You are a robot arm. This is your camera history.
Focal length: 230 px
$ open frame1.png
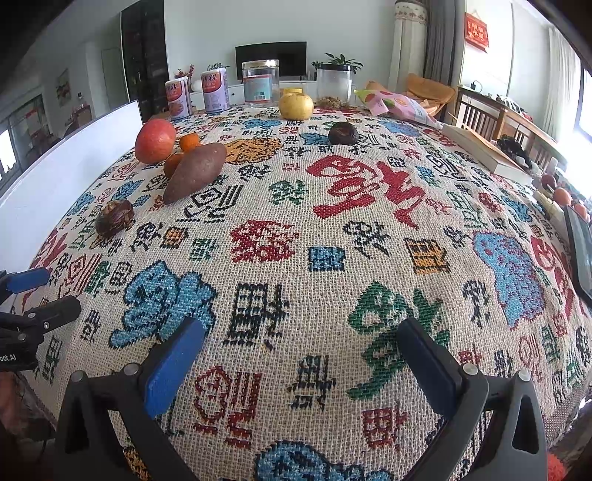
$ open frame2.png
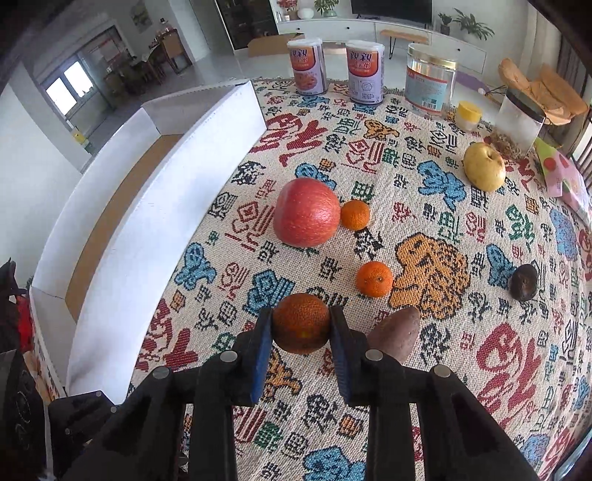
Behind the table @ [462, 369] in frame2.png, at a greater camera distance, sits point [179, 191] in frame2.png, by 2.7 inches.
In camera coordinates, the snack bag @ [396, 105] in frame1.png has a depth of 15.2 inches.
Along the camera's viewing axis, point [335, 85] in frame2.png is 14.7 inches out.
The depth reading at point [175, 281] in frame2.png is 9.7 inches.
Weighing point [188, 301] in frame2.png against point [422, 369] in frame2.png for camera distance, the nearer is point [422, 369] in frame2.png.
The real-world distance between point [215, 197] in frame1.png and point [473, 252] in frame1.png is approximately 8.8 inches.
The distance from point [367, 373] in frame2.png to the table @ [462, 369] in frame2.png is 6.8 inches.
